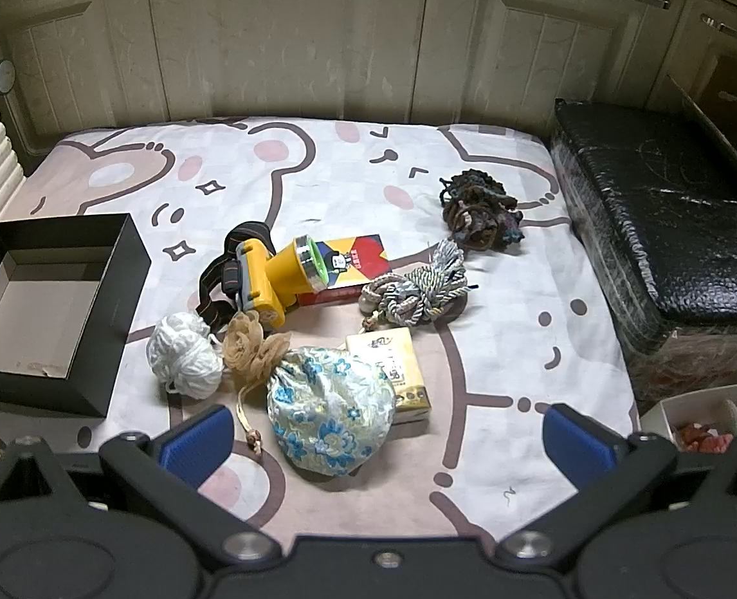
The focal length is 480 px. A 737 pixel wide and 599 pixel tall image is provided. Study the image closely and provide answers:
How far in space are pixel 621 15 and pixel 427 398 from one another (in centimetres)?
54.1

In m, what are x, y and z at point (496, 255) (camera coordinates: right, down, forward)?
(0.134, -0.046, 0.490)

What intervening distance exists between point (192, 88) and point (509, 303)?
50.3 cm

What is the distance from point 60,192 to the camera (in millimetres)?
531

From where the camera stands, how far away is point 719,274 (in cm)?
39.3

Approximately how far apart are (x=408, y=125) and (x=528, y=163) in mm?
168

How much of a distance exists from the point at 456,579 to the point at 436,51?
2.028 feet

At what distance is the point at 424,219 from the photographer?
1.691ft

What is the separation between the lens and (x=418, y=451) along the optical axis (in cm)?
35.9

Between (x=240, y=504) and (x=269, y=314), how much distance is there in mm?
155

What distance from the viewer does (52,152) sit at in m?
0.590

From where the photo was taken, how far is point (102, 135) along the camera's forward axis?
594 millimetres

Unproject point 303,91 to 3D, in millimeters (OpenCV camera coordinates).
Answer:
(-90, -279, 602)

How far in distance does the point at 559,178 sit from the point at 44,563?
24.67 inches

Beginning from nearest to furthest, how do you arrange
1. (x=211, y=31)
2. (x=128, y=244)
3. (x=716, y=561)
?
(x=716, y=561) < (x=128, y=244) < (x=211, y=31)

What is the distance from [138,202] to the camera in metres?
0.514

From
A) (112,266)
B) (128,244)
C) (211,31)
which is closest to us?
(112,266)

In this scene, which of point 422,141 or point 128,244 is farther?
point 422,141

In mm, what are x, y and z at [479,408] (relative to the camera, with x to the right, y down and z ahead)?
(91, 91, 385)

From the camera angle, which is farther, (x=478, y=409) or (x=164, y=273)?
(x=164, y=273)

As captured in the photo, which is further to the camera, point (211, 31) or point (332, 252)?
point (211, 31)

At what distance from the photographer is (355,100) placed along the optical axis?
2.018 ft

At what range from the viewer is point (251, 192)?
0.527m
